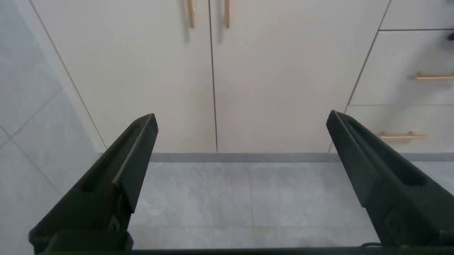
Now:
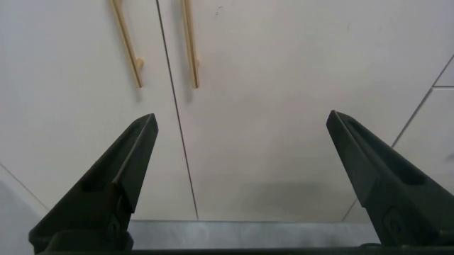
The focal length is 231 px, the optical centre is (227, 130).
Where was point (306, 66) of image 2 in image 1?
[292, 14]
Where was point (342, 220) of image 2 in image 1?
[328, 151]
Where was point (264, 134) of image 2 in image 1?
[268, 66]
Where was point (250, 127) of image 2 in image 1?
[259, 60]
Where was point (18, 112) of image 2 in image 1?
[113, 48]
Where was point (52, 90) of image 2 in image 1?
[138, 31]
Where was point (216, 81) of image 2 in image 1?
[239, 25]
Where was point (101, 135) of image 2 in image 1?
[162, 67]
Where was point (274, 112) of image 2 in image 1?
[274, 48]
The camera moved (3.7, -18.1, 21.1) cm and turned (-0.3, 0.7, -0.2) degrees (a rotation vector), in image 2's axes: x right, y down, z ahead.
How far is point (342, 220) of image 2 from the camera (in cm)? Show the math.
In image 1: (328, 151)
Lens distortion: small
Corrected for the turn = (328, 151) rotated by (0.3, -0.7, 0.2) degrees = (325, 150)
Shift in y = 150 - 220 = -70 px
Pixels from centre = 150 - 130 = 20 px
Depth = (focal length × move down - pixels from centre × move ahead) / shift = (231 × (-18.1) - 20 × 21.1) / (-70) = (-4181.1 - 422) / (-70) = -4603.1 / (-70) = 65.8 cm
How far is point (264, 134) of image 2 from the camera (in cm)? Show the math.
In image 1: (268, 66)
Lens distortion: small
Corrected for the turn = (268, 66) rotated by (0.3, -0.7, 0.2) degrees = (265, 65)
Shift in y = 65 - 134 = -69 px
Pixels from centre = 65 - 130 = -65 px
Depth = (focal length × move down - pixels from centre × move ahead) / shift = (231 × (-18.1) - (-65) × 21.1) / (-69) = (-4181.1 - (-1371.5)) / (-69) = -2809.6 / (-69) = 40.7 cm
